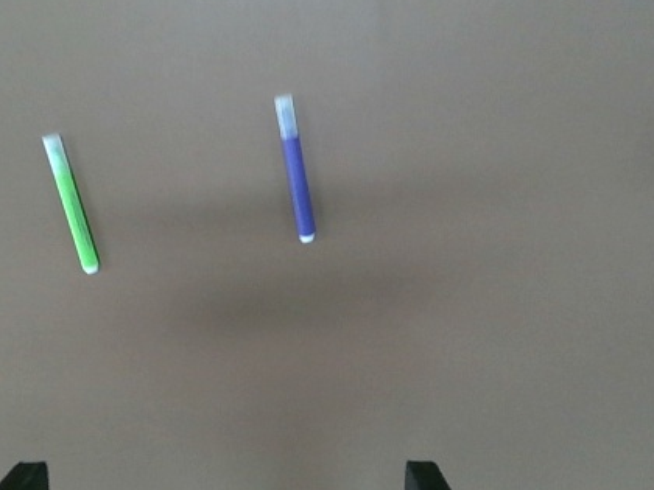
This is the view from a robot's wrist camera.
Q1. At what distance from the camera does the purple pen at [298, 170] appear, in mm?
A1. 543 millimeters.

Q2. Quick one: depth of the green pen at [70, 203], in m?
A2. 0.535 meters.

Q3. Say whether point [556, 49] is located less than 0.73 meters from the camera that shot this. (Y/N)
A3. Y.

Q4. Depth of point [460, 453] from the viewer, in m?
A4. 0.640 meters.

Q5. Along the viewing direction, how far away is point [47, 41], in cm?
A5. 50.2 centimeters.

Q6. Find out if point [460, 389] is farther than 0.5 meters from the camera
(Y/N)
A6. Y.

